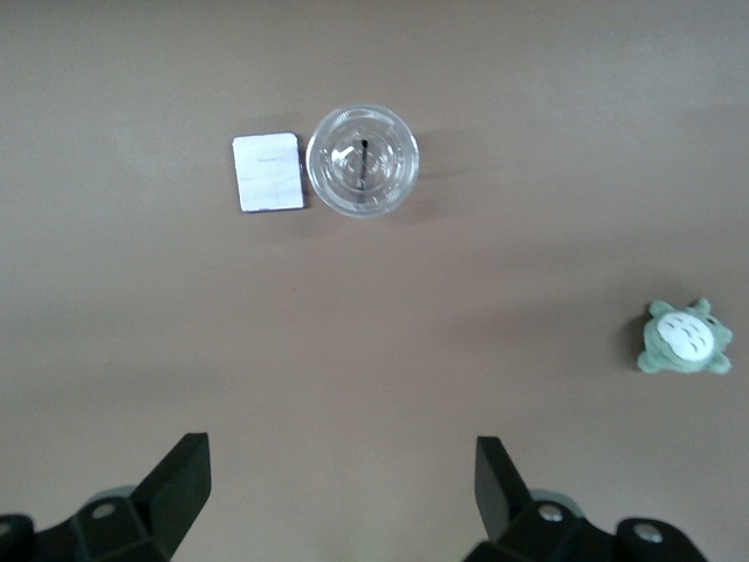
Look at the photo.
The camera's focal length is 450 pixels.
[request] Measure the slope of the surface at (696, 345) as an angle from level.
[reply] About 22 deg
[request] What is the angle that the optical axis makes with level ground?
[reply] About 78 deg
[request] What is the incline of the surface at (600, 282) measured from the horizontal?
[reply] About 0 deg
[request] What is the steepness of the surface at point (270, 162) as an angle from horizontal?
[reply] About 1 deg
